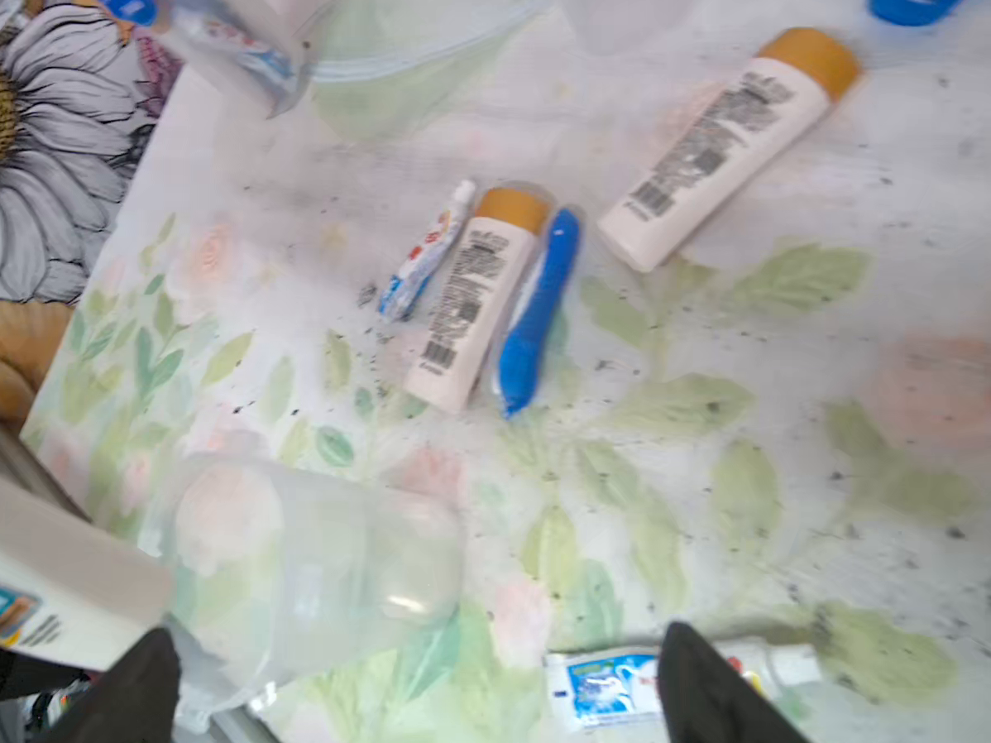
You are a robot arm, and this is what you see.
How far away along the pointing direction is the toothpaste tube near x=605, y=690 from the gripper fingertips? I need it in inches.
3.3 inches.

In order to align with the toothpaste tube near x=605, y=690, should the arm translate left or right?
Right.

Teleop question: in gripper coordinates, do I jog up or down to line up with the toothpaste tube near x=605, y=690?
Down.

